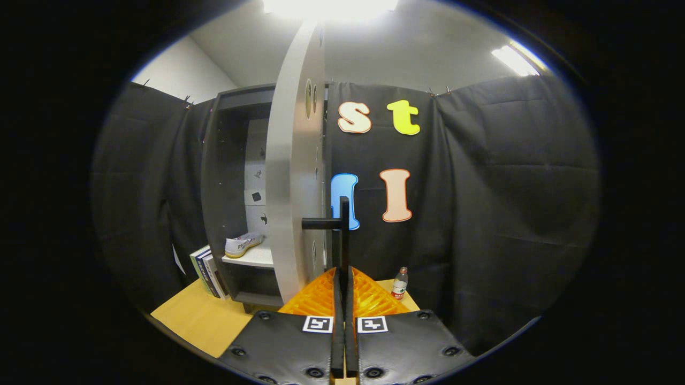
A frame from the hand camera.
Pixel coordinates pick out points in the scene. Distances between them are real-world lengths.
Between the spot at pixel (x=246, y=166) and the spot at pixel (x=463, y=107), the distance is 52.4 centimetres.
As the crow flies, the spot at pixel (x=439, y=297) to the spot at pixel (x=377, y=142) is 55.0 centimetres.
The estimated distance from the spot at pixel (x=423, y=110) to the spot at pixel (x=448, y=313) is 68.6 centimetres.
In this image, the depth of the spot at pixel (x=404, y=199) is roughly 40.4 centimetres.
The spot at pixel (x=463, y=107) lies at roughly 31.7 centimetres from the camera.
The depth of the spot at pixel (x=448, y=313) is 36.0 centimetres.
